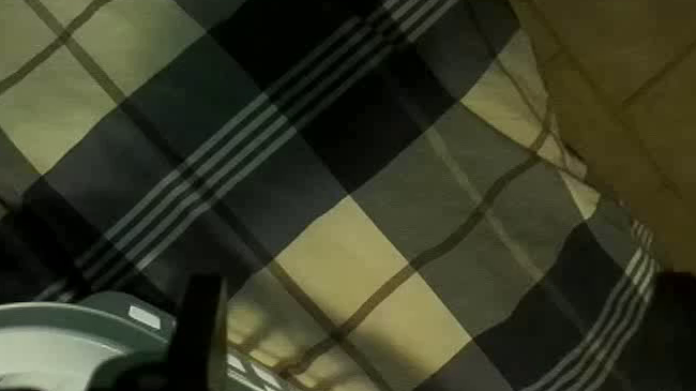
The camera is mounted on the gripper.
Let me know the depth of the spot at pixel (388, 188).
(A) 0.584 m (B) 0.333 m (C) 1.024 m
A

What's the as-the-crow-flies distance from the spot at pixel (369, 312) to the spot at pixel (16, 134)?
(A) 0.151 m (B) 0.290 m (C) 0.079 m (D) 0.041 m
B

Depth-wise, which is further back, the spot at pixel (470, 356) or the spot at pixel (11, 131)?
(A) the spot at pixel (470, 356) (B) the spot at pixel (11, 131)
A

Say which is more distant from the camera: the spot at pixel (693, 50) or the spot at pixel (16, 134).
(A) the spot at pixel (16, 134) (B) the spot at pixel (693, 50)
B

how far away is the spot at pixel (318, 95) from the spot at pixel (470, 356)
(A) 0.118 m (B) 0.481 m (C) 0.238 m
C

What's the camera's distance to the spot at pixel (369, 312)?
(A) 0.335 m (B) 0.601 m
B

